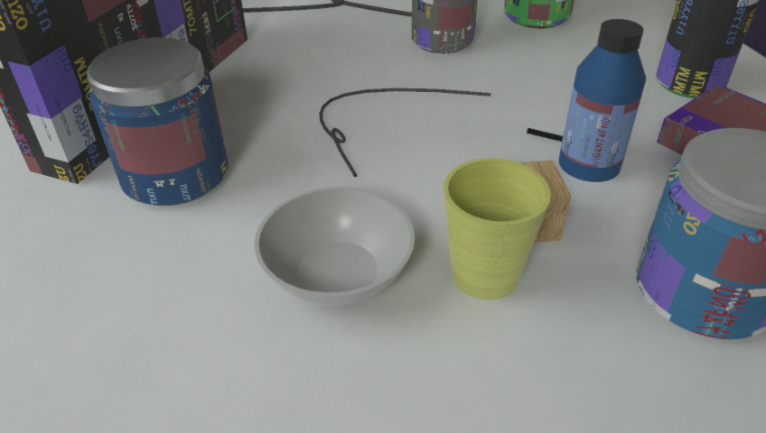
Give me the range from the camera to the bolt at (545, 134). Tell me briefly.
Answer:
Around 0.584 m.
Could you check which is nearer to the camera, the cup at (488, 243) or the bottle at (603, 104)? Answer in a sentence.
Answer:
That would be the cup.
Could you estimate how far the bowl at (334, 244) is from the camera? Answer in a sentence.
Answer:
I'd say 0.484 m.
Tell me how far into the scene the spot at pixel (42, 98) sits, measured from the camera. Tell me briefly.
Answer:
Close to 0.494 m.
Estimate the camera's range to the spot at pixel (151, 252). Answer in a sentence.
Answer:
I'd estimate 0.487 m.
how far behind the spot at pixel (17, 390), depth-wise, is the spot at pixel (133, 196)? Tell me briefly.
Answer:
About 0.122 m further away.
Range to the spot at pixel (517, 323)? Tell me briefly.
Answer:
Somewhere near 0.432 m.
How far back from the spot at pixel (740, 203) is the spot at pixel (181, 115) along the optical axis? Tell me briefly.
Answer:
Approximately 0.120 m.
